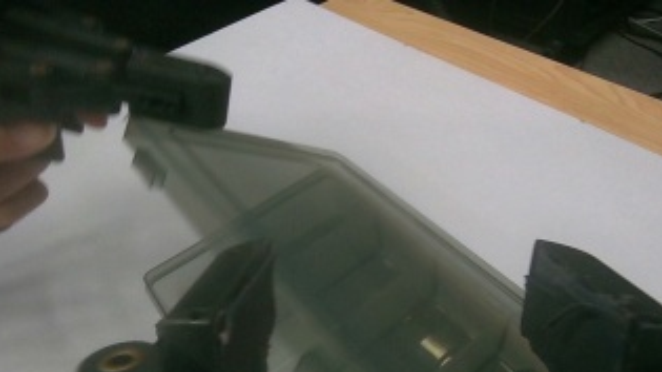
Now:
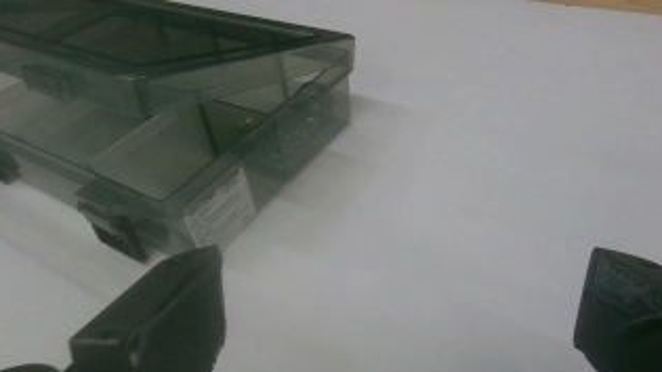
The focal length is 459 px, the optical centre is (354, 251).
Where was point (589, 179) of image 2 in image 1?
out of view
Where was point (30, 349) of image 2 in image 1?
out of view
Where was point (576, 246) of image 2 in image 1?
out of view
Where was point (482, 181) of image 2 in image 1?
out of view
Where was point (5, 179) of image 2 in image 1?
out of view
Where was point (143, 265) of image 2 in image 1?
out of view
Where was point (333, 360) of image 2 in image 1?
out of view
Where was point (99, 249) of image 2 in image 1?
out of view
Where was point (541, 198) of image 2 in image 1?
out of view
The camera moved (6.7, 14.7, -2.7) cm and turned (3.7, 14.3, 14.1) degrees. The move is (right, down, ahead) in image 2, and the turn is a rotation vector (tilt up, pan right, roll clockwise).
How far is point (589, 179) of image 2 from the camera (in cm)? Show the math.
Same point in image 1: out of view, so can't triangulate
Depth by eye ≈ 21.6 cm
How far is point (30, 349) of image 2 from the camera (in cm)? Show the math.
Same point in image 1: out of view, so can't triangulate
Depth by eye ≈ 17.9 cm
